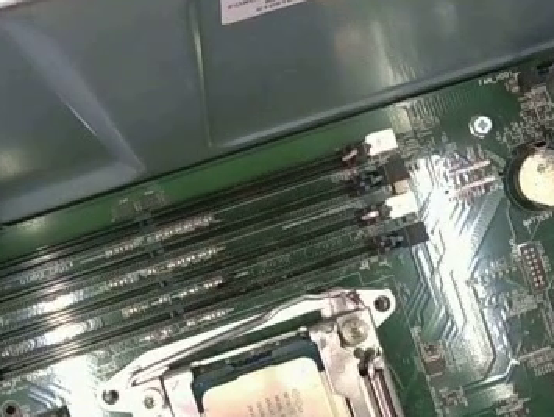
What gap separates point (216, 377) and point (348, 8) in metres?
0.124

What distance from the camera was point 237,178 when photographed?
0.209 metres

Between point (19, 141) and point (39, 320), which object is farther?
point (39, 320)

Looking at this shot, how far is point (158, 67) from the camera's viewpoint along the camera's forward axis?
0.118 m

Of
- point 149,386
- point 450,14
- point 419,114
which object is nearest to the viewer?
point 450,14

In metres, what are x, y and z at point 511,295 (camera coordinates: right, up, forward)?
(0.081, -0.031, 0.213)

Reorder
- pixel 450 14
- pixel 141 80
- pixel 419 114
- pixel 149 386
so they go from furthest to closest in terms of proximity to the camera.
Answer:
pixel 419 114 → pixel 149 386 → pixel 450 14 → pixel 141 80

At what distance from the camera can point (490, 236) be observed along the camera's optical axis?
0.705ft

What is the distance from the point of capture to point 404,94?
215 millimetres

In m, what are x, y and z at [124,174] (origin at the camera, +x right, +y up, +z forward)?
(-0.049, 0.011, 0.199)

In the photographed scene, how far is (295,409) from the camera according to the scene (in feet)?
0.641

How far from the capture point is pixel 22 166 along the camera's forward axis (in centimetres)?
15.9

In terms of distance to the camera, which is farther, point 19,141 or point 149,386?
point 149,386

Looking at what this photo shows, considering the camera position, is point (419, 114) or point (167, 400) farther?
point (419, 114)

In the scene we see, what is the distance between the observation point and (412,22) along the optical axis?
14.1 cm

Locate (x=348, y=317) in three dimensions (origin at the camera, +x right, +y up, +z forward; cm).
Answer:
(2.4, -3.6, 20.2)

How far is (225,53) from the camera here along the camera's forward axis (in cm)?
12.2

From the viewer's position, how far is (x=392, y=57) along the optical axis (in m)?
0.166

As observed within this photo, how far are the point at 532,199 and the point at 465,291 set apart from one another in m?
0.038

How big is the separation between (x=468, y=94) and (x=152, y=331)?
0.446ft

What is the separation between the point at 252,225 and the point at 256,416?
0.205 feet

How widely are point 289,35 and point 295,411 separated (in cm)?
12.3

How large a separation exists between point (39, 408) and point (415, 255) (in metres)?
0.136
